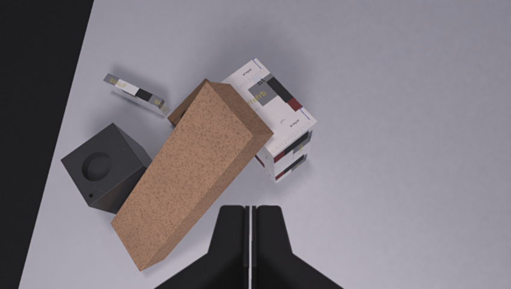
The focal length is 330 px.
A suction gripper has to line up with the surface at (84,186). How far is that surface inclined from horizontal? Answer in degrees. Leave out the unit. 0
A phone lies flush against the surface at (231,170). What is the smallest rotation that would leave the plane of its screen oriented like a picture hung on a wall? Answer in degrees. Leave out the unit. 0
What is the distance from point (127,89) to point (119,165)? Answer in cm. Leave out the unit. 12
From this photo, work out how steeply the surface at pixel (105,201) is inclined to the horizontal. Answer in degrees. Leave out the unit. 90
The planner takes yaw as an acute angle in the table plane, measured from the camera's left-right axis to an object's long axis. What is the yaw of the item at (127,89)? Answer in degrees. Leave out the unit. 28
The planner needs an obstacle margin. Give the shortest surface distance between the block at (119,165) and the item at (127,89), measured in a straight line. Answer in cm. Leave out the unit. 5
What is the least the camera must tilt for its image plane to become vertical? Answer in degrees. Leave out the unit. 70
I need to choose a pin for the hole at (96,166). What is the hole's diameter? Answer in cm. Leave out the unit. 3
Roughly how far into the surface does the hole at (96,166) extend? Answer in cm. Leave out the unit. 1
